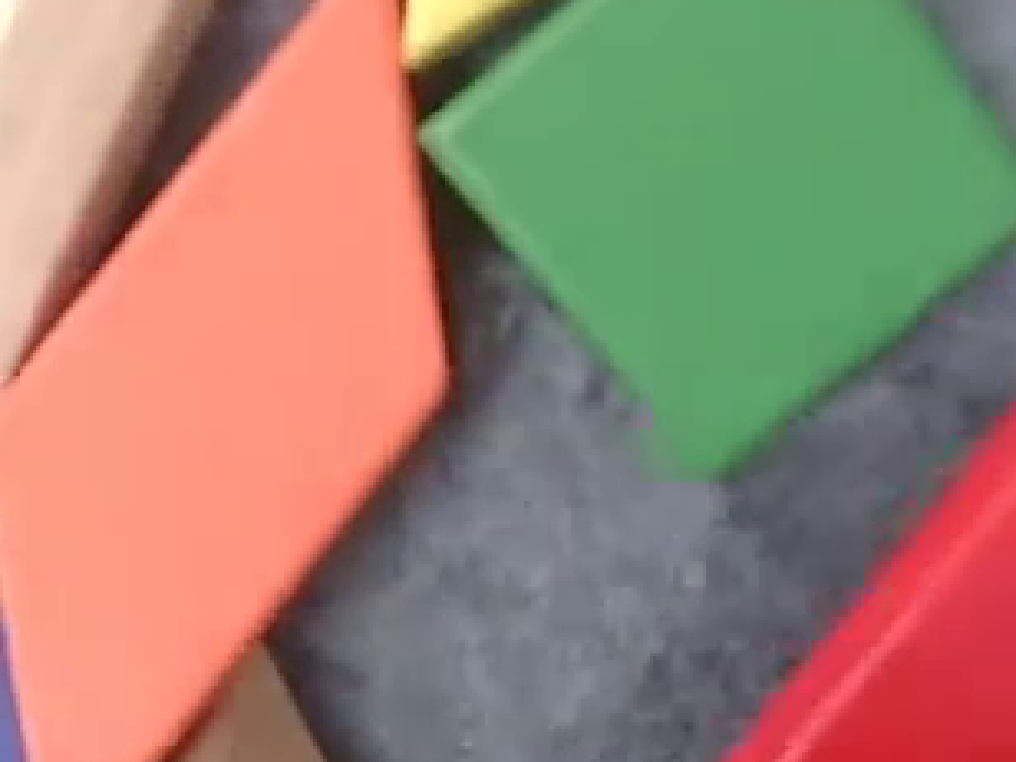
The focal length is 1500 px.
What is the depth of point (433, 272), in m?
0.12
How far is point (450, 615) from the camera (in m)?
0.13
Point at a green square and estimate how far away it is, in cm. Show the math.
Pixel: (740, 156)
Endpoints: (558, 298), (921, 18)
Size in pixels = sqrt((921 - 558)**2 + (298 - 18)**2) = 458 px
Actual size ~ 3.5 cm
Distance from the camera = focal length * actual size / size in pixels = 1500 * 3.5 / 458 = 11.5 cm
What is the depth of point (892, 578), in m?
0.13
